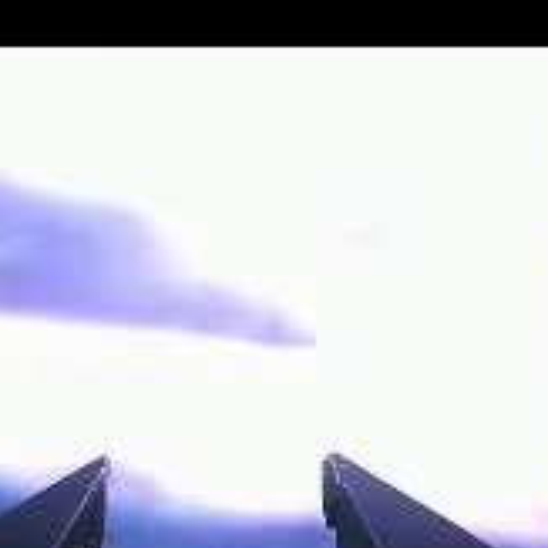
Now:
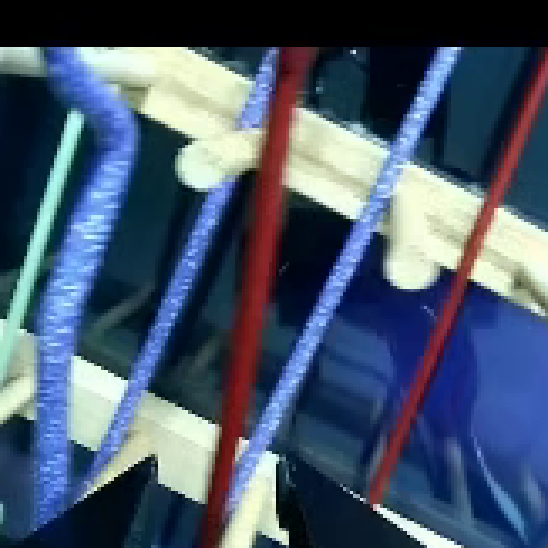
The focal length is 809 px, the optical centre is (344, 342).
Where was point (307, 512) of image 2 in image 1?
on the gripper
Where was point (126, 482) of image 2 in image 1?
on the gripper
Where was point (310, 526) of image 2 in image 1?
on the gripper
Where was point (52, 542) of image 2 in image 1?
on the gripper
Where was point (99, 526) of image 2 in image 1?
on the gripper
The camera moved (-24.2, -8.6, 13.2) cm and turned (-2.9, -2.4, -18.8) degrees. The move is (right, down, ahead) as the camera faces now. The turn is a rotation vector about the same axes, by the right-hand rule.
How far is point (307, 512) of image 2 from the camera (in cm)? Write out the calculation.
In image 1: it moves with the camera, so can't triangulate
Depth ≈ 13.2 cm
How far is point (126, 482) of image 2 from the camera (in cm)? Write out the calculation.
In image 1: it moves with the camera, so can't triangulate
Depth ≈ 14.4 cm
